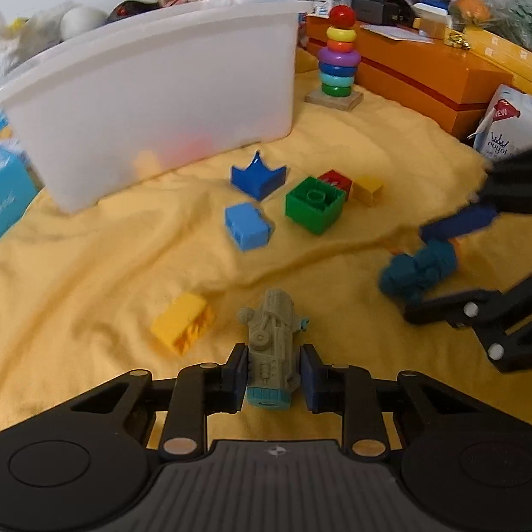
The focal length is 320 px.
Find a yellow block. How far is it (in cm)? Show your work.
Location: (187, 318)
Opposite edges: (168, 307), (199, 336)
Span in pixels = sqrt((199 - 168)**2 + (336 - 307)**2) = 42 px
Actual span ~ 2.3 cm
Depth = focal length * actual span / span in pixels = 320 * 2.3 / 42 = 17.5 cm
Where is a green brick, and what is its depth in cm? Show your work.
Location: (315, 204)
Opposite edges: (293, 189), (337, 218)
Span in pixels = sqrt((337 - 293)**2 + (218 - 189)**2) = 53 px
Actual span ~ 3.7 cm
Depth = focal length * actual span / span in pixels = 320 * 3.7 / 53 = 22.3 cm
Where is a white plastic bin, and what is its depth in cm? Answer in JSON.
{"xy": [149, 94], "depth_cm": 19.9}
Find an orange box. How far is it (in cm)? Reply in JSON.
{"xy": [444, 82], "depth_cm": 27.1}
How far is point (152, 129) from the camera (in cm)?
22.6
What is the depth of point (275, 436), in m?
0.145
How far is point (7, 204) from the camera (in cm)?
23.0
